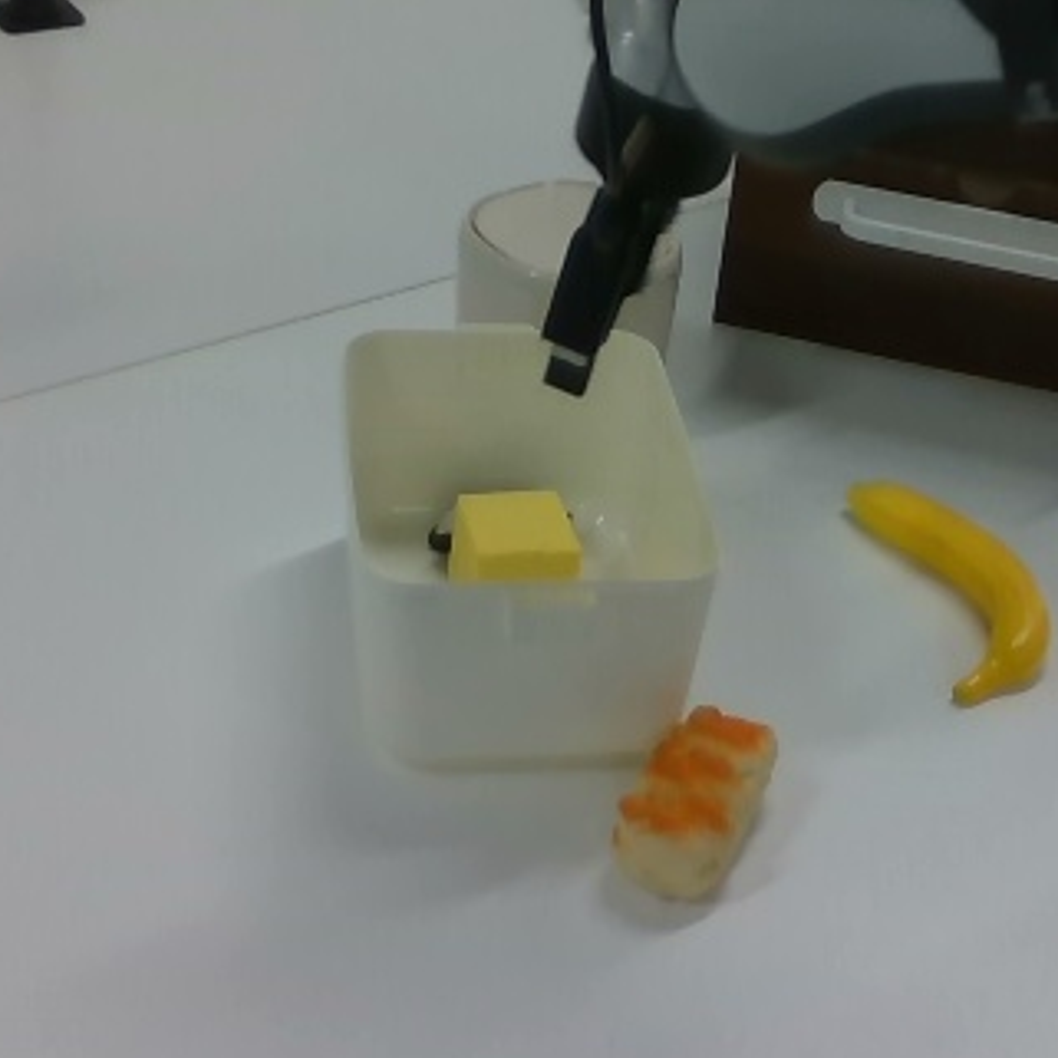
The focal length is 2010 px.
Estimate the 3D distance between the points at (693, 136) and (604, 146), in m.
0.042
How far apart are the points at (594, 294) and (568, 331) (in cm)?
2.6
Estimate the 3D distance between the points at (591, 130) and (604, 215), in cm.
3.9
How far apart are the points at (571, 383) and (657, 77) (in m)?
0.167
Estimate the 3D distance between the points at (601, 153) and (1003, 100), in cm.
25.7
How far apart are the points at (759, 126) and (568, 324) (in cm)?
21.8
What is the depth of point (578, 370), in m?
0.941
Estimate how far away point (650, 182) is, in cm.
88.8
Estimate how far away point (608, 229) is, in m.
0.895
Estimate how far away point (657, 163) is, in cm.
88.0
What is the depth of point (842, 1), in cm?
67.8
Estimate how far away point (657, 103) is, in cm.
88.9
